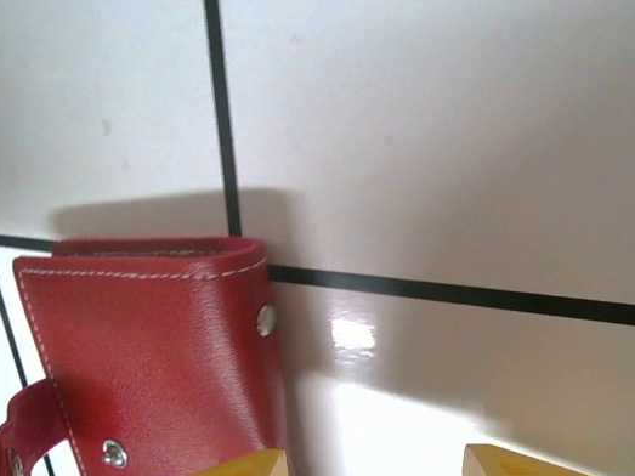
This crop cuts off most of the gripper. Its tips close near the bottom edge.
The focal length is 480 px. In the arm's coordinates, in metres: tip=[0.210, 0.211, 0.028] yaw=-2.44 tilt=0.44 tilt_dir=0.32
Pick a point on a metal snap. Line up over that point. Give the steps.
Metal snap: at (114, 455)
Spot straight below the gripper: (407, 424)
Offset right in the picture ≈ -0.080 m
Offset up in the picture ≈ -0.020 m
Picture right, in the arm's axes = (cos(yaw), sin(yaw)) = (cos(-2.44), sin(-2.44)) = (-0.764, -0.645)
Picture up, in the arm's axes = (-sin(yaw), cos(yaw)) = (0.645, -0.764)
Move = offset right × picture right + offset up × picture up = -0.080 × (-0.764, -0.645) + (-0.020) × (0.645, -0.764) = (0.048, 0.067) m
New position = tip + move = (0.210, 0.211) + (0.048, 0.067) = (0.258, 0.278) m
Distance to move = √(0.048² + 0.067²) = 0.082 m
Lined up before moving (within 0.02 m)? 0.082 ≥ 0.02, so no
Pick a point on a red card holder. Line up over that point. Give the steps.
Red card holder: at (154, 333)
Spot straight below the gripper: (407, 424)
Offset right in the picture ≈ -0.054 m
Offset up in the picture ≈ 0.021 m
Picture right, in the arm's axes = (cos(yaw), sin(yaw)) = (cos(-2.44), sin(-2.44)) = (-0.764, -0.645)
Picture up, in the arm's axes = (-sin(yaw), cos(yaw)) = (0.645, -0.764)
Move = offset right × picture right + offset up × picture up = -0.054 × (-0.764, -0.645) + 0.021 × (0.645, -0.764) = (0.055, 0.019) m
New position = tip + move = (0.210, 0.211) + (0.055, 0.019) = (0.265, 0.230) m
Distance to move = √(0.055² + 0.019²) = 0.058 m
Lined up before moving (within 0.02 m)? 0.058 ≥ 0.02, so no
